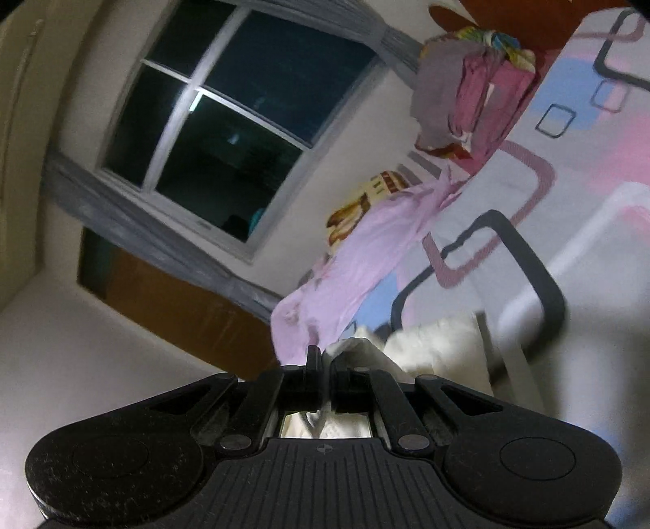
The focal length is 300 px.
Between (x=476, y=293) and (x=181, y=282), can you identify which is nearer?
(x=476, y=293)

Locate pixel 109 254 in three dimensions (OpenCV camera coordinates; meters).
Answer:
(-1.839, -0.245, 2.076)

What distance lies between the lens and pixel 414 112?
1.38 m

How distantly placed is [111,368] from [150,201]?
4.873ft

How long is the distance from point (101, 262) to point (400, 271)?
2620 mm

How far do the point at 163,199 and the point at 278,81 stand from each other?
3.786 ft

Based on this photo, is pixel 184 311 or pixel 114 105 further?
pixel 184 311

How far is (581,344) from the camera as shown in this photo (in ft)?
0.72

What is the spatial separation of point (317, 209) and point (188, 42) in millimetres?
1464

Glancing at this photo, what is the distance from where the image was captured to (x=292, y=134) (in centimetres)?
172.6

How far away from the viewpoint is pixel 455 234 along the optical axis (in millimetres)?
493

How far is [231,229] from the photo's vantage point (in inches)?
81.48

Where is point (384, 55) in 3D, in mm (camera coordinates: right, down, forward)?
(324, -1301, 1358)

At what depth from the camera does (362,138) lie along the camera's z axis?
1.69m

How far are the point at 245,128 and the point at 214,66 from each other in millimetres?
487

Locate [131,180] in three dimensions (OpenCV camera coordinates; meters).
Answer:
(-1.461, -0.765, 1.822)

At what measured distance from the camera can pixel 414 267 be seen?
558 millimetres

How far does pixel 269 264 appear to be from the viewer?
7.089 ft

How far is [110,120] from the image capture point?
149.5cm

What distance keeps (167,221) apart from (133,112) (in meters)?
0.87

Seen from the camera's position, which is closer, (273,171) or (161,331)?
(273,171)

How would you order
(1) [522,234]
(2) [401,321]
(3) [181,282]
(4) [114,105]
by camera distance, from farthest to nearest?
(3) [181,282]
(4) [114,105]
(2) [401,321]
(1) [522,234]

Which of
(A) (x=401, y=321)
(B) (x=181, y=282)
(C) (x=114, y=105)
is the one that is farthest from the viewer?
(B) (x=181, y=282)
